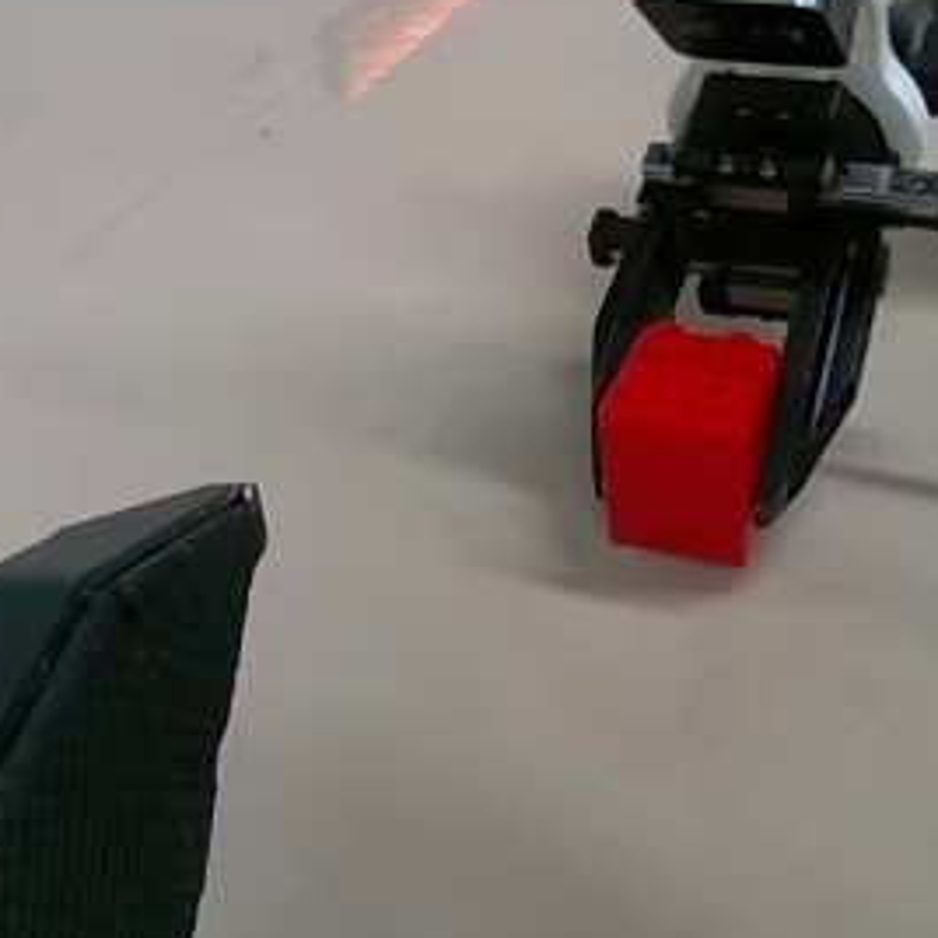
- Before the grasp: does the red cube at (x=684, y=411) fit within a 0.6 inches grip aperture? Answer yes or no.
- no
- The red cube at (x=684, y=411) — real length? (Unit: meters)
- I'd put the red cube at (x=684, y=411) at 0.046 meters.
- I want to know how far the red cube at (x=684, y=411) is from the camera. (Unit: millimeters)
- About 275 millimeters from the camera.
